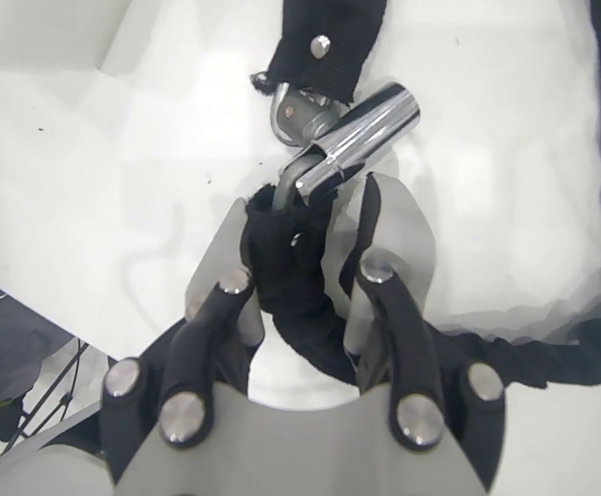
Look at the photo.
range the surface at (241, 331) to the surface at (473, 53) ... 116 millimetres.
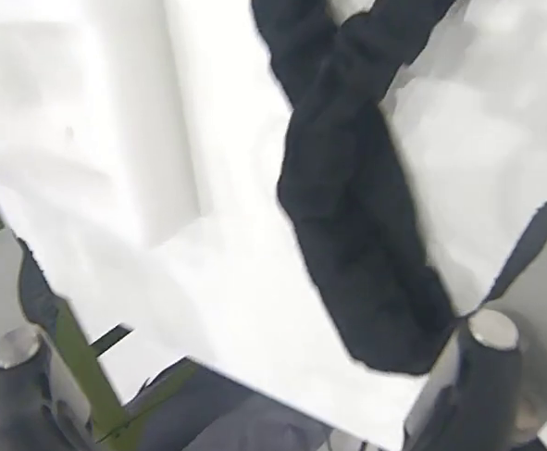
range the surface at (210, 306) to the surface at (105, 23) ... 230 millimetres.
